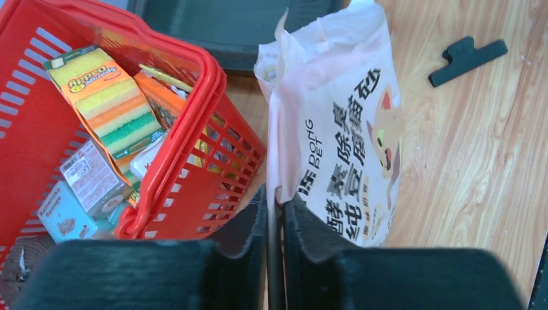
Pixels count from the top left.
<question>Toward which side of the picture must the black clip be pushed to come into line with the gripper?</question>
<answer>Left</answer>
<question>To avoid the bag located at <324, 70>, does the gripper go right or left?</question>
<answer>Left</answer>
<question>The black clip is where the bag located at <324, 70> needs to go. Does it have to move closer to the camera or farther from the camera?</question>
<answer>Farther</answer>
